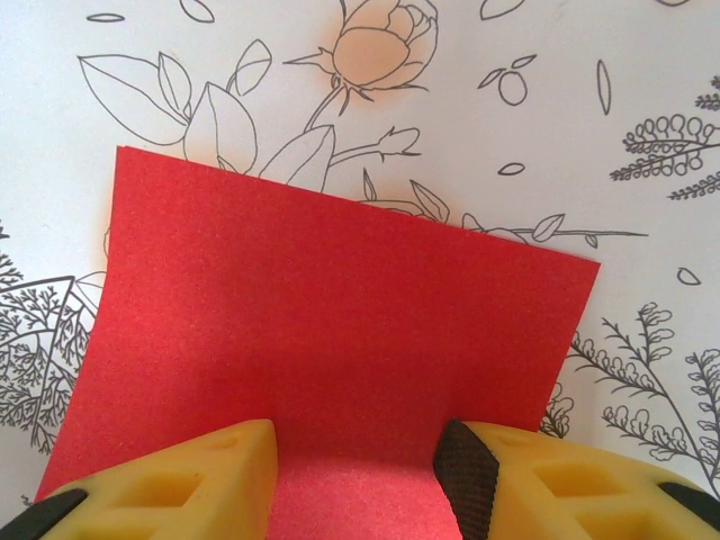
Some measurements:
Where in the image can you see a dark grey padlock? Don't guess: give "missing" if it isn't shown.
missing

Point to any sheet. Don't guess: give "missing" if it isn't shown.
327,305

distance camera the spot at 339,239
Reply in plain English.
Roughly 8.4 cm.

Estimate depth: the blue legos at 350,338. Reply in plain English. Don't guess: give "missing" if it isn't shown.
missing

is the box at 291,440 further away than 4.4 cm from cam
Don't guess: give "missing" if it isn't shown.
missing

